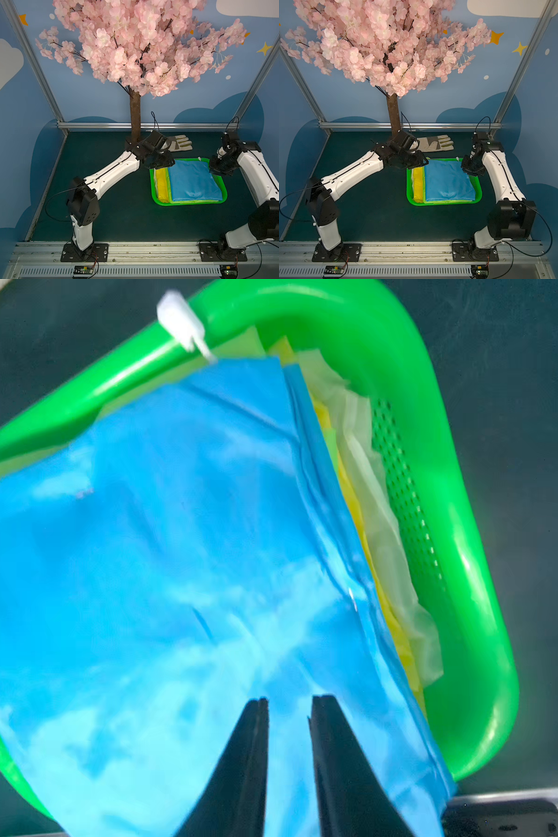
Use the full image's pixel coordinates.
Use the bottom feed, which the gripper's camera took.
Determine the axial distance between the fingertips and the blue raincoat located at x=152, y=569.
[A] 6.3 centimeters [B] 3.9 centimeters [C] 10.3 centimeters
[A]

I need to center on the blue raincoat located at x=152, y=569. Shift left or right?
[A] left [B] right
[A]

